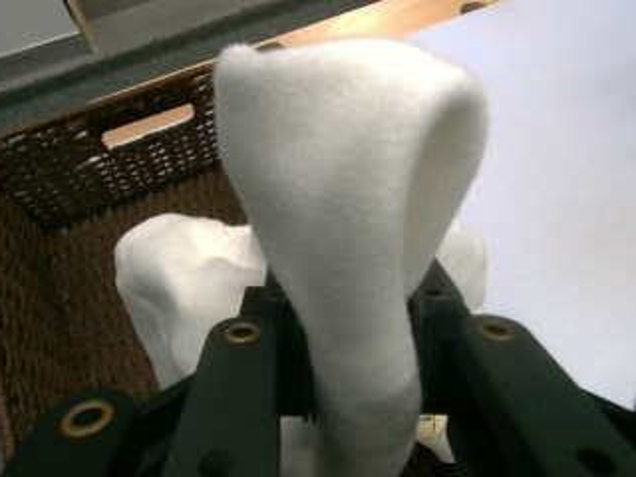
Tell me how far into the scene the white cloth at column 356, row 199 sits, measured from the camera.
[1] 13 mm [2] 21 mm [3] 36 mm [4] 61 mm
4
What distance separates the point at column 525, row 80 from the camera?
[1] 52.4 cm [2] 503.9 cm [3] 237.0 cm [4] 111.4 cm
1
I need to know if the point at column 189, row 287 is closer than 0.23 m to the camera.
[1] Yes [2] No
1
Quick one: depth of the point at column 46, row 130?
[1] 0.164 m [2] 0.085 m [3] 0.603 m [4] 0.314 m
4
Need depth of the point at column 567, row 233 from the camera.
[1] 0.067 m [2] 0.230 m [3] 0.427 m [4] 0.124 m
3
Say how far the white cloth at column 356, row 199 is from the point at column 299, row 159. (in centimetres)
1.0 cm
